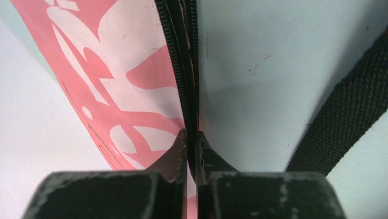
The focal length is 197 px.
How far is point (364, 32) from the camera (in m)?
0.062
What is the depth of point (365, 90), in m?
0.071
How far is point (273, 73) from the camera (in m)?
0.091
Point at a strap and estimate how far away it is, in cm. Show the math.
Pixel: (352, 110)
Edges: (331, 93), (370, 127)
Size in pixels = sqrt((370 - 331)^2 + (127 - 93)^2) = 52 px
True size ≈ 2.0 cm
Distance from the camera = focal length * true size / size in pixels = 197 * 2.0 / 52 = 7.6 cm
